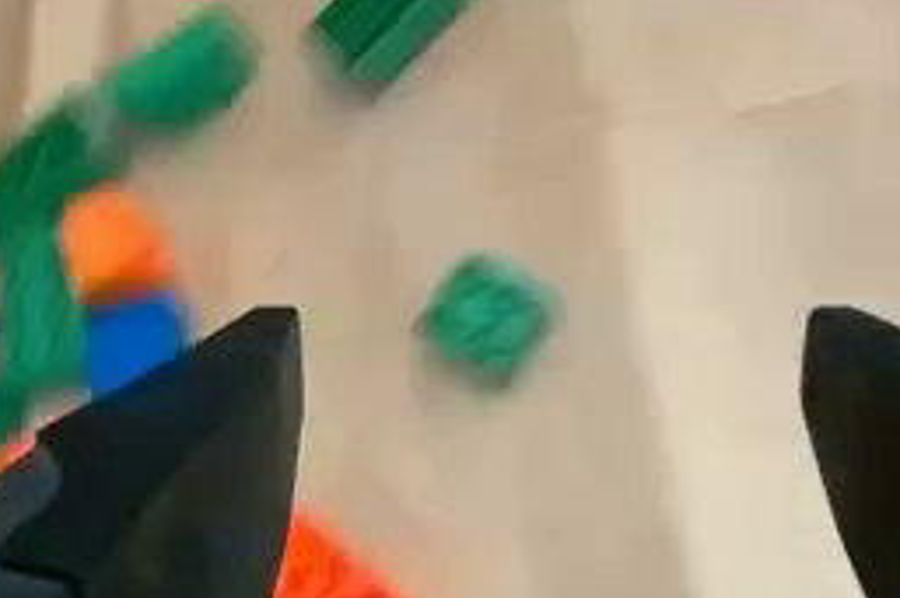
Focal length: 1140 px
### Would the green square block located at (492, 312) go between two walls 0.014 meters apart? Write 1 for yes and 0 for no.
0

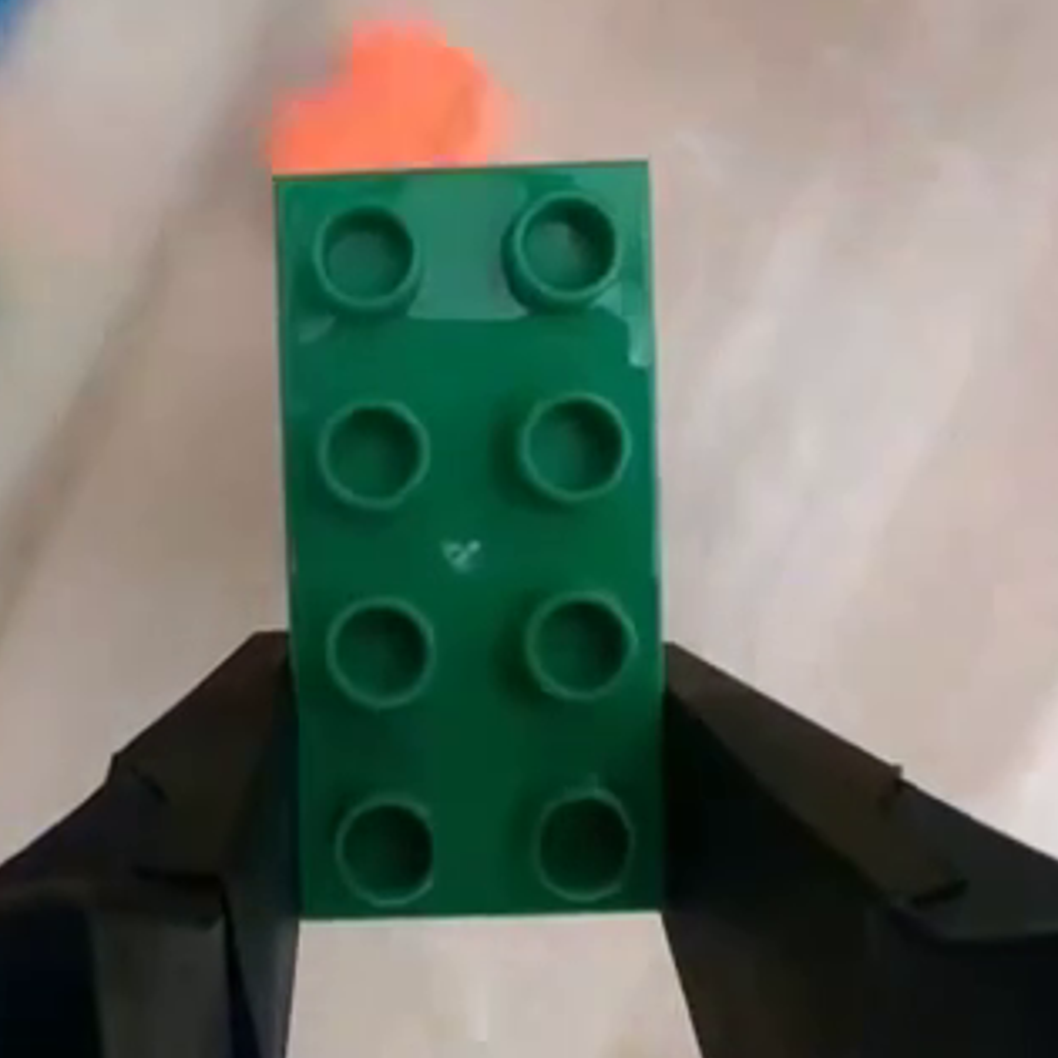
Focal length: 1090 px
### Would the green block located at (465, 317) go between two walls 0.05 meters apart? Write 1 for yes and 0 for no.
1

